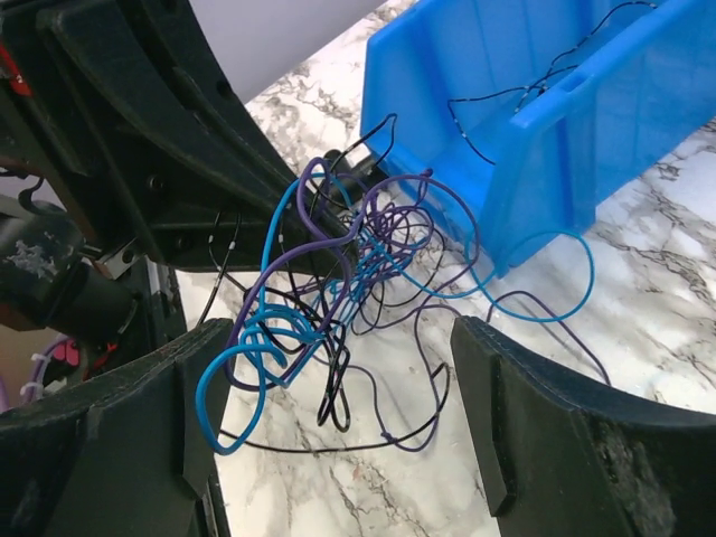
viewer distance to pixel column 242, row 123 - 16.5 centimetres
point-to-point distance pixel column 239, row 472–pixel column 27, row 342 - 34.1 centimetres
which nearer pixel column 239, row 472 vs pixel column 27, row 342 - Pixel column 239, row 472
depth to pixel column 294, row 236 - 16.7 centimetres
depth excess of pixel column 119, row 328 over pixel column 463, row 250 - 9.3 centimetres
pixel column 605, row 383 camera depth - 22.7 centimetres
direct distance pixel column 605, row 383–pixel column 463, row 250 - 12.2 centimetres
